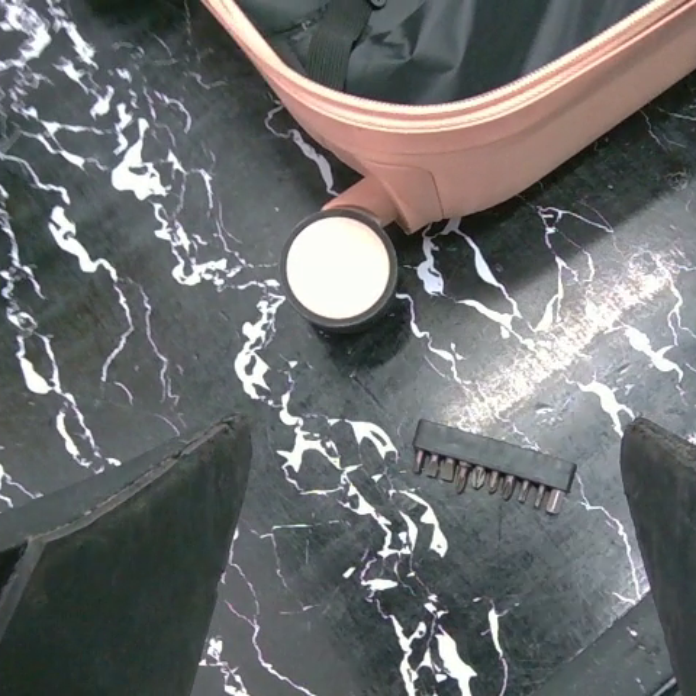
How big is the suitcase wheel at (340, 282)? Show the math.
Physical size ≈ 5.6 cm
Edges: (340, 208), (340, 331)
Apparent size = 331 − 208 = 123 px
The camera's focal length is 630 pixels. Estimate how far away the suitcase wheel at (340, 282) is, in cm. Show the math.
Depth = focal length × physical size ÷ apparent size = 630 × 5.6 ÷ 123 = 28.7 cm
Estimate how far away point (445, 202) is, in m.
0.29
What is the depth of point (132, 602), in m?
0.09
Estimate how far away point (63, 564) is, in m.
0.08
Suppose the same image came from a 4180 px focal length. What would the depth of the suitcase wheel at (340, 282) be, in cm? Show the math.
Depth = focal length × physical size ÷ apparent size = 4180 × 5.6 ÷ 123 = 190.3 cm
